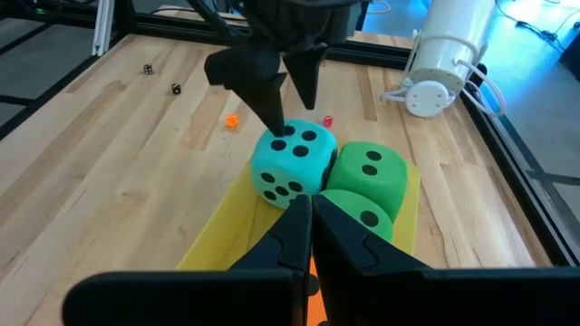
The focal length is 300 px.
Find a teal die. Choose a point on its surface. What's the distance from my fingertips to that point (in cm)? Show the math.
Where the fingertips would meet: pixel (316, 214), depth ~ 10.9 cm
Teal die: pixel (293, 158), depth ~ 30.7 cm
Ahead = object depth - fingertip depth = 30.7 - 10.9 = 19.8 cm
Right of the fingertips ~ -0.5 cm
Down from the fingertips ~ -2.4 cm
Straight-line distance = sqrt(ahead**2 + right**2 + down**2) = sqrt(19.8**2 + (-0.5)**2 + (-2.4)**2) = 20.0 cm
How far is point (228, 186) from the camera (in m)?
0.386
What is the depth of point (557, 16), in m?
3.467
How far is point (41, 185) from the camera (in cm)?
35.9
